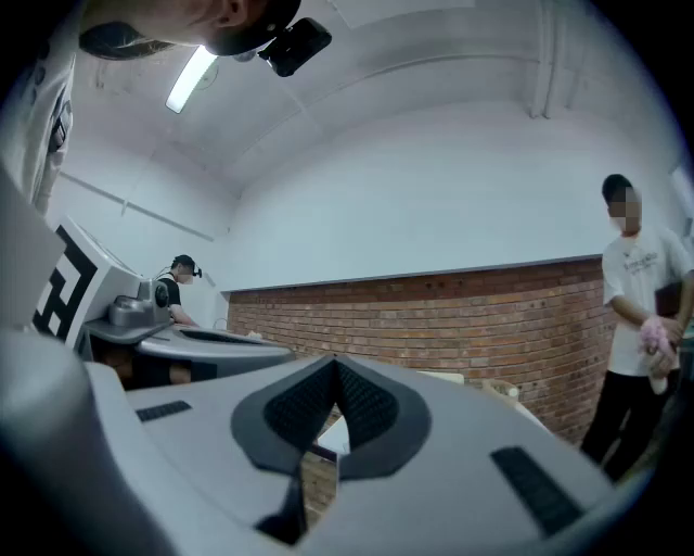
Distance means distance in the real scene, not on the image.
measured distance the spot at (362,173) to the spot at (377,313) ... 107.4cm.
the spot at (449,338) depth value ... 79.3cm.
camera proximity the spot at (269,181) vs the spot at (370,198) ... The spot at (370,198).
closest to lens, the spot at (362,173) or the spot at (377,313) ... The spot at (377,313).
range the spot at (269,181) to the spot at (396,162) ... 161.7cm.
